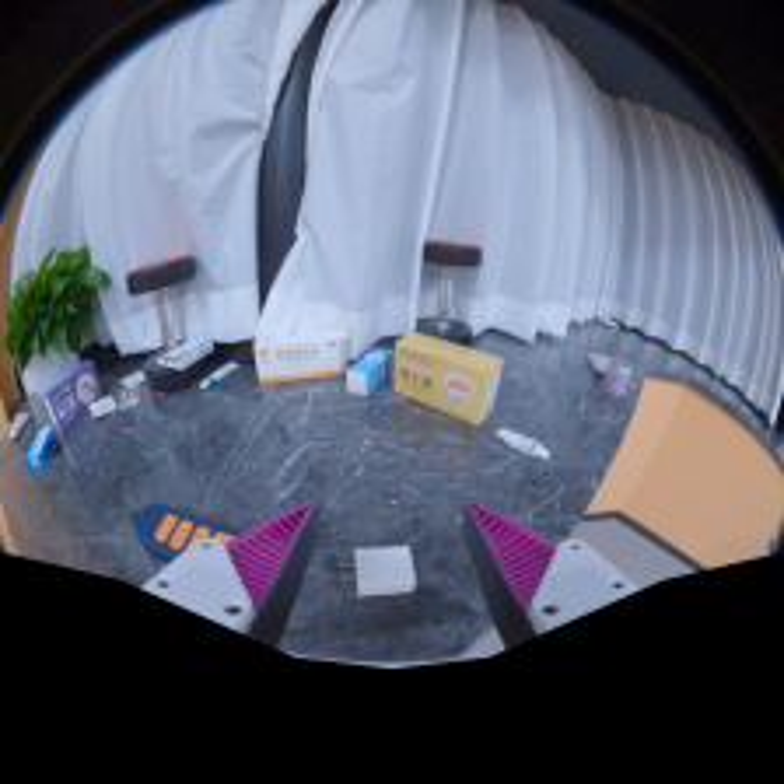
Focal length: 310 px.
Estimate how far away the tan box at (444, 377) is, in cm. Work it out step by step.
Actual span ≈ 17.0 cm
Endpoints: (398, 362), (495, 394)
Span in pixels = sqrt((495 - 398)^2 + (394 - 362)^2) = 102 px
Distance from the camera = focal length * actual span / span in pixels = 310 * 17.0 / 102 = 51.7 cm
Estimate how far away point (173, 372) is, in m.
0.491
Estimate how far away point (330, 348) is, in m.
0.585
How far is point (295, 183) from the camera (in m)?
0.470
